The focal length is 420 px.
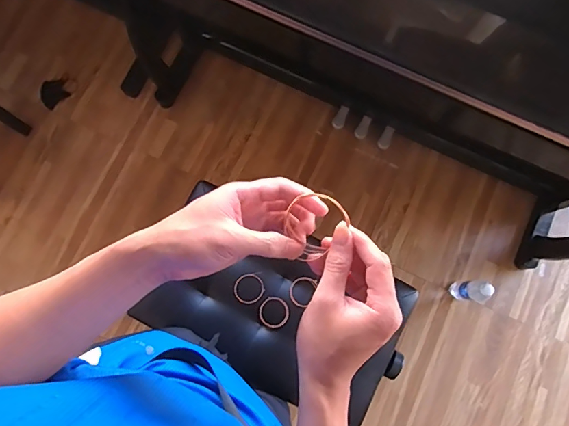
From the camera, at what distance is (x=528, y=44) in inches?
57.56

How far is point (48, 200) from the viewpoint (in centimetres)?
154.3

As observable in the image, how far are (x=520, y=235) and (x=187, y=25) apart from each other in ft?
4.503

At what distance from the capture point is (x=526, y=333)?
1.370 metres

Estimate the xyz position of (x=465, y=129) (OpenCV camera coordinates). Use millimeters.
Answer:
(609, -280, 1402)

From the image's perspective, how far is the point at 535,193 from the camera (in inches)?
55.72

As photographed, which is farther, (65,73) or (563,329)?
(65,73)

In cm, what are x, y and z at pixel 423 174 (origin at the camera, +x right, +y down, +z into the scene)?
(49.7, -13.9, 149.3)

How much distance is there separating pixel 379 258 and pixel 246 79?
1.368 meters

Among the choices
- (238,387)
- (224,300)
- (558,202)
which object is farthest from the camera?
(558,202)

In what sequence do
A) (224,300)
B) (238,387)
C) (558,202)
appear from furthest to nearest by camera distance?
(558,202)
(224,300)
(238,387)

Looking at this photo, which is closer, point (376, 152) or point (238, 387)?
point (238, 387)

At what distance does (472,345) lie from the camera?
1.370 meters

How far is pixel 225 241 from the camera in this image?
32.8 cm

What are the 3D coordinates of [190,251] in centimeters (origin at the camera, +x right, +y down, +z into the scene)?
(-7.4, 3.1, 33.2)

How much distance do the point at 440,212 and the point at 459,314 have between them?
0.353m

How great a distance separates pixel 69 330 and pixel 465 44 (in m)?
1.662

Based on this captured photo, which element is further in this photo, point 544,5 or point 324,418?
point 544,5

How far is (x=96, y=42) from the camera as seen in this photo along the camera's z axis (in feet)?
5.289

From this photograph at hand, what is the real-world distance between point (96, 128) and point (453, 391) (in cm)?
154.1

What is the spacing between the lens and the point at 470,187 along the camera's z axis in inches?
58.02

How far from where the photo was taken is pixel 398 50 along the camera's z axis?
1656mm

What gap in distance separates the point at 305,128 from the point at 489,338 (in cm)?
95.2
